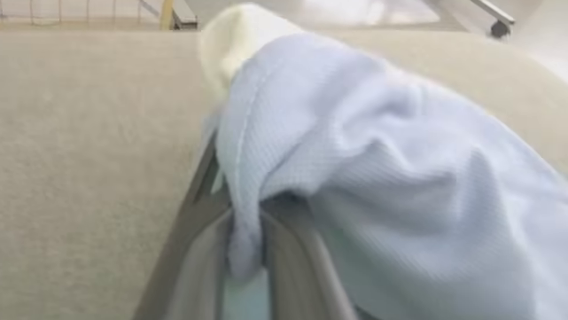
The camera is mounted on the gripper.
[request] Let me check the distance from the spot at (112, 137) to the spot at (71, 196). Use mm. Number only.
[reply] 45
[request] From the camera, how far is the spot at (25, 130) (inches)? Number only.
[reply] 8.4
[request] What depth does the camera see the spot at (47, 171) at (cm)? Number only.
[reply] 20.1
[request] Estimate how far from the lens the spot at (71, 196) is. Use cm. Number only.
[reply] 19.6
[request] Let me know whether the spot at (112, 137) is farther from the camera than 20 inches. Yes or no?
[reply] no
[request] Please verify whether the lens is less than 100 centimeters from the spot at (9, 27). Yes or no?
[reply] yes
